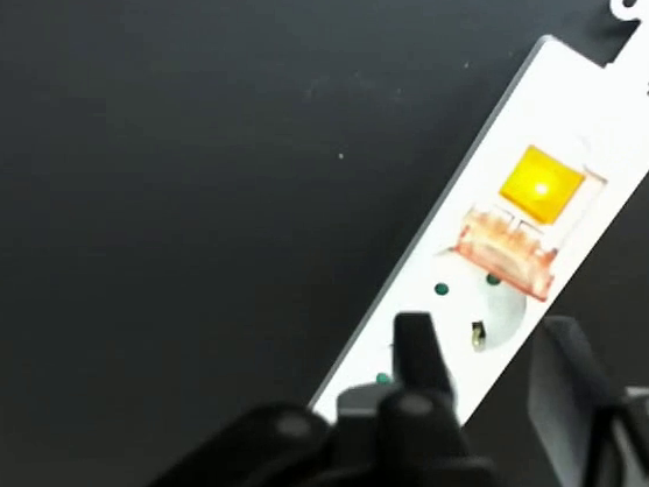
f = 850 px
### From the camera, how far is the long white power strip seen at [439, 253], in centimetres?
30.6 centimetres

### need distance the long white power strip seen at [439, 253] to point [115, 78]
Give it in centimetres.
14.2 centimetres

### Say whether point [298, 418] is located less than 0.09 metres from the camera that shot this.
no

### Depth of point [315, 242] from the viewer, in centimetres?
33.9 centimetres

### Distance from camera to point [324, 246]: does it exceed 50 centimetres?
no

